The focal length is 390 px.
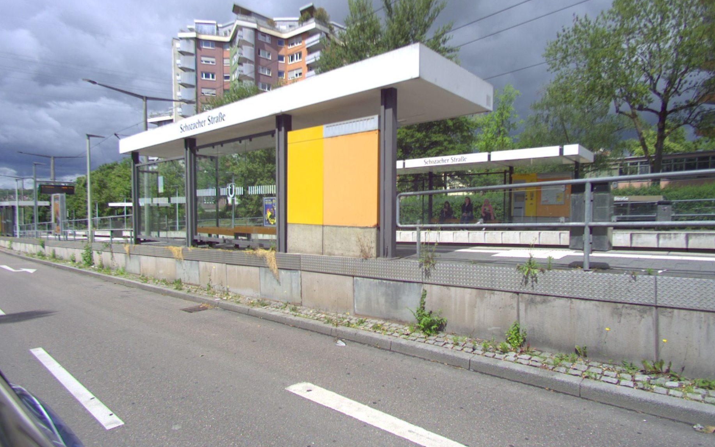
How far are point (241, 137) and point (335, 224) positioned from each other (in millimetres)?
4400

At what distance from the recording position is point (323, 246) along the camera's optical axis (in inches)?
244

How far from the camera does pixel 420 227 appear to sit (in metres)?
4.99

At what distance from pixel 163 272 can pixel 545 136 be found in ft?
114

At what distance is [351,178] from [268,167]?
115 ft

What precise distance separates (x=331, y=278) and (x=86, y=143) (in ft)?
44.9

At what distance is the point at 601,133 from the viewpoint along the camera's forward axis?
30.7 meters

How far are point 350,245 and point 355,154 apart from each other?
4.31 ft

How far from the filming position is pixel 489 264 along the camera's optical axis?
440 cm

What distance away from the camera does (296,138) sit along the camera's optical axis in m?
6.58

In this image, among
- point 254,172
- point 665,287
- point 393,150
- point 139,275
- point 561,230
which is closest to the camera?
point 665,287

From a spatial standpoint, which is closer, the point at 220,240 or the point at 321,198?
the point at 321,198

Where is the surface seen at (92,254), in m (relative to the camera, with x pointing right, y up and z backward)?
(-9.79, -1.13, -14.36)

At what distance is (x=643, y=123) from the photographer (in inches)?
1164

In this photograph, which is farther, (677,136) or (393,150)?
(677,136)

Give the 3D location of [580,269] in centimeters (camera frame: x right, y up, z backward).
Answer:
(216, -43, -377)

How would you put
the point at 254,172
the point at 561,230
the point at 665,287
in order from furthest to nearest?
1. the point at 254,172
2. the point at 561,230
3. the point at 665,287

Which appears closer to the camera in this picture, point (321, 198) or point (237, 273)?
point (321, 198)

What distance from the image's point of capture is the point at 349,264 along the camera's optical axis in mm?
5762

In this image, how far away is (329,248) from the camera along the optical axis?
612 cm

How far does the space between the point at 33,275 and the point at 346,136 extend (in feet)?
44.0

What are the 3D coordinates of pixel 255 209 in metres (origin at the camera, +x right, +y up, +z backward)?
(-9.83, 1.36, -37.38)

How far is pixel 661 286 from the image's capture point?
337 cm
